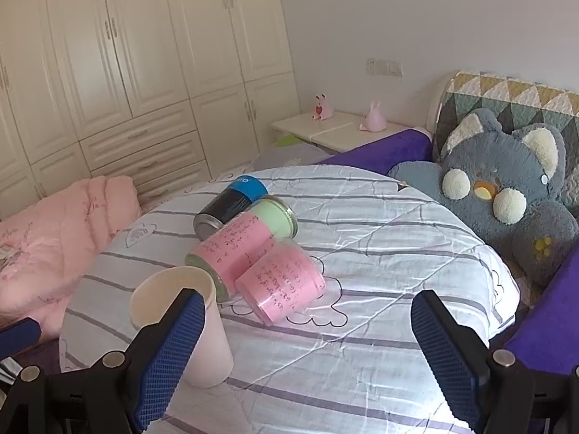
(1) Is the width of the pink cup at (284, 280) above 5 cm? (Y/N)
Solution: Y
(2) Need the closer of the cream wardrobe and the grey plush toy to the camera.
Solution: the grey plush toy
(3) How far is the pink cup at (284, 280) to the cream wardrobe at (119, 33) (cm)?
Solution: 202.5 cm
